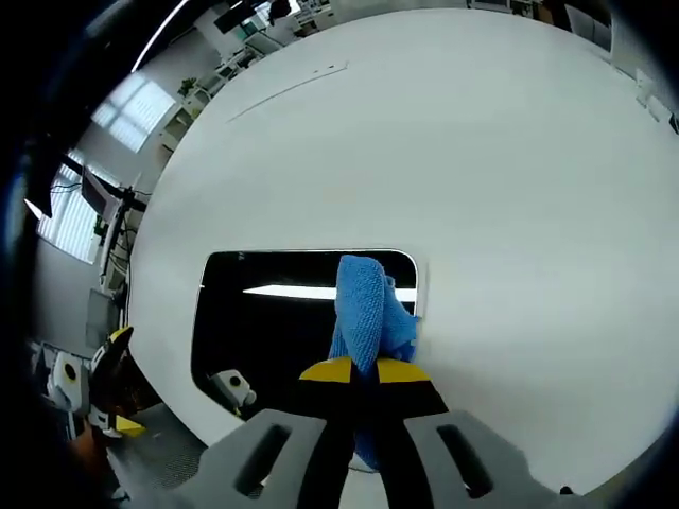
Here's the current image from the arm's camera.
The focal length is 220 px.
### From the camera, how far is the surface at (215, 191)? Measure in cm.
about 28.1 cm

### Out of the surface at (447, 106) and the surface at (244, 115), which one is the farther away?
the surface at (244, 115)

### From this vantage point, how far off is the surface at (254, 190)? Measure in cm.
about 23.7 cm

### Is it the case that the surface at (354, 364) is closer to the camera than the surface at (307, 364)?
yes

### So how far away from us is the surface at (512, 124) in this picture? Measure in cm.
about 14.5 cm

